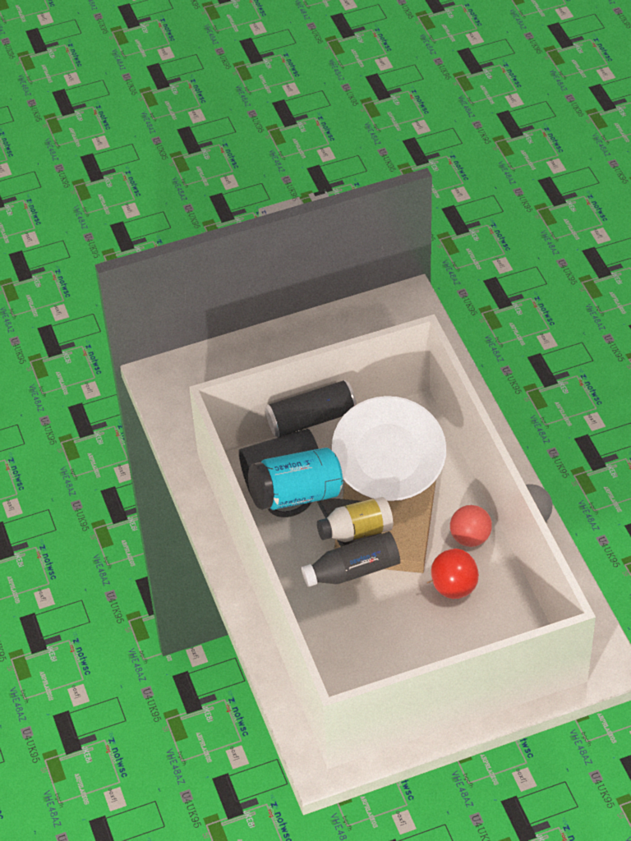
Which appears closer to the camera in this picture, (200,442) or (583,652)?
(583,652)

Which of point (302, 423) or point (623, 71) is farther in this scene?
point (623, 71)

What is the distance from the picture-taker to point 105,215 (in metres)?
4.919

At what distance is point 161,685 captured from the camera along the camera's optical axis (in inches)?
162.27

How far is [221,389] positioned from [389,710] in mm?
593

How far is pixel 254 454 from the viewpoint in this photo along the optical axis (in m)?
3.233

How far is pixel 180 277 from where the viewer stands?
336.9cm

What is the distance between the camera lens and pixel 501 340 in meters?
4.640

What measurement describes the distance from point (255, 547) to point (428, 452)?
318mm

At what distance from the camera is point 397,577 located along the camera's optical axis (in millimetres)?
3192

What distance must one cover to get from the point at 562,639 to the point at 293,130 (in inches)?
93.60

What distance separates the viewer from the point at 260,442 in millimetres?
3363

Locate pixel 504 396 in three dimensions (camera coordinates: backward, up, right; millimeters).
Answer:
(-4542, 52, 403)

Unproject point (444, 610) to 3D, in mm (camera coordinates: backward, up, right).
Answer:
(-3153, -282, 192)

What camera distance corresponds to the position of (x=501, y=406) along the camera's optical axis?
14.848ft

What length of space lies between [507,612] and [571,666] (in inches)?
6.44

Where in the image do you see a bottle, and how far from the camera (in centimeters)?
(353,560), 303.9 centimeters

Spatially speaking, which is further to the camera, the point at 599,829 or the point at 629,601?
the point at 629,601
